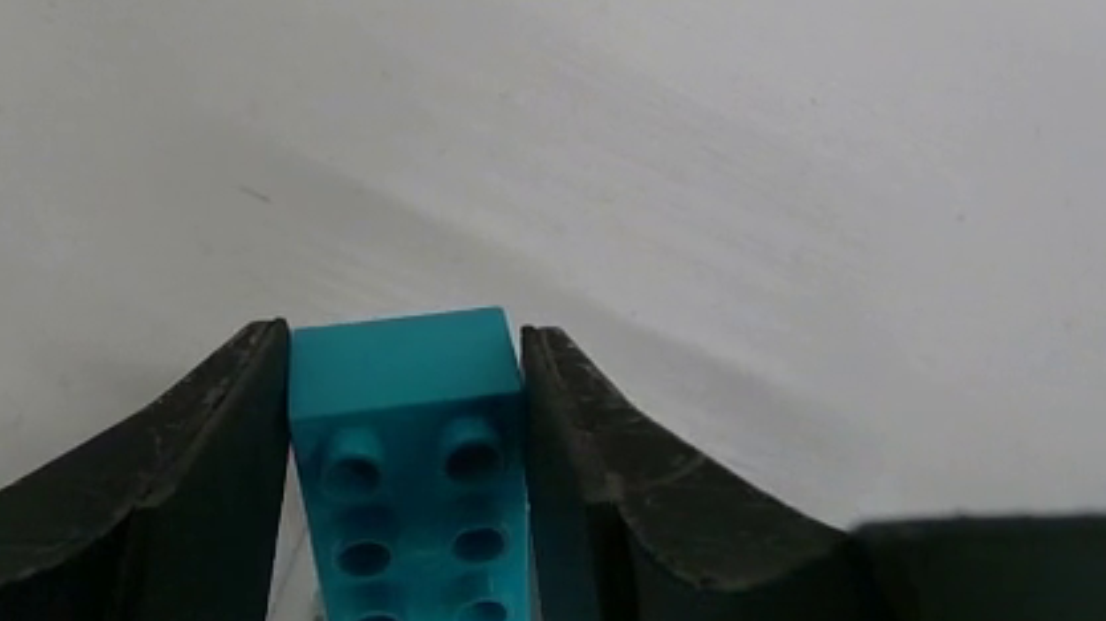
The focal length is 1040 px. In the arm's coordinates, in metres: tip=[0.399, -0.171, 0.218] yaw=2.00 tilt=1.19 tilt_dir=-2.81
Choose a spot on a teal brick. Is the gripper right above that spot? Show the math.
Teal brick: pixel (415, 500)
Going straight down, the gripper lands at: (401, 348)
Gap right in the image ≈ 0.003 m
Gap up in the image ≈ -0.021 m
Image right, in the arm's axes = (cos(yaw), sin(yaw)) = (cos(2.00), sin(2.00)) = (-0.416, 0.909)
Image up, in the arm's axes = (-sin(yaw), cos(yaw)) = (-0.909, -0.416)
Move = gap right × image right + gap up × image up = 0.003 × (-0.416, 0.909) + (-0.021) × (-0.909, -0.416) = (0.018, 0.011) m
Goal = tip + move = (0.399, -0.171) + (0.018, 0.011) = (0.417, -0.160) m
Distance to move = √(0.018² + 0.011²) = 0.021 m
Lined up (within 0.02 m)? 0.021 ≥ 0.02, so no
